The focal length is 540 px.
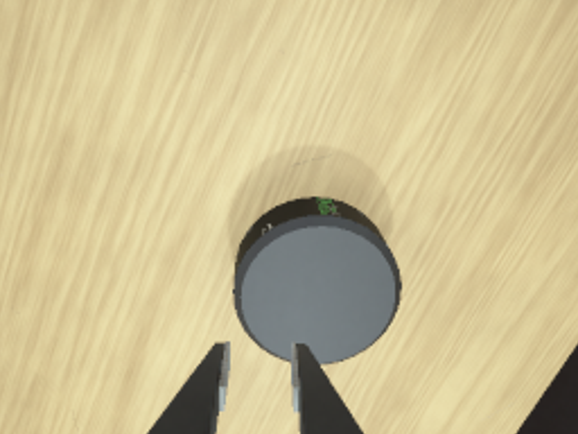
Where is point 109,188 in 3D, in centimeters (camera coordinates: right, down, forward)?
(-9.5, -1.5, 27.9)

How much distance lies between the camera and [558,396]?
786 millimetres

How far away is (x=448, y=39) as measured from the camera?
0.262 m

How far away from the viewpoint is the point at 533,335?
12.89 inches

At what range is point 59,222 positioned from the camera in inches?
11.17

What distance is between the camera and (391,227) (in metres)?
0.297

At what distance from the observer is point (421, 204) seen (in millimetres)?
293

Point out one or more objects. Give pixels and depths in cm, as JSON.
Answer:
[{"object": "can", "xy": [314, 281], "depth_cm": 26.6}]

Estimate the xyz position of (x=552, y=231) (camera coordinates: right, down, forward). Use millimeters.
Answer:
(145, 7, 303)

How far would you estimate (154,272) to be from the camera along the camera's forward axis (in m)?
0.298

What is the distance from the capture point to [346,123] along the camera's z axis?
0.274m
